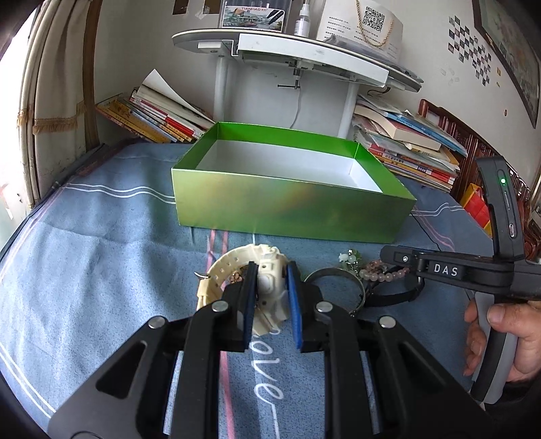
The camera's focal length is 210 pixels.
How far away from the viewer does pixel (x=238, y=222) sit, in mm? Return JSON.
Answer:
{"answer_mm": 221}
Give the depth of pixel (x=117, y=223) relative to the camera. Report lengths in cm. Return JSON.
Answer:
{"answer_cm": 20.7}
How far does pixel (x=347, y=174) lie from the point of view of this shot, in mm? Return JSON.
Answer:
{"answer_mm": 383}
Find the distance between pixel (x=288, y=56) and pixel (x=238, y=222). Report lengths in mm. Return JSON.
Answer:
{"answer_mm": 254}
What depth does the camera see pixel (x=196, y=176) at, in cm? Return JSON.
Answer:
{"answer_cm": 18.5}
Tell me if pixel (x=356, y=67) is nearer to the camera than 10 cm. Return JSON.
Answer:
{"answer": false}
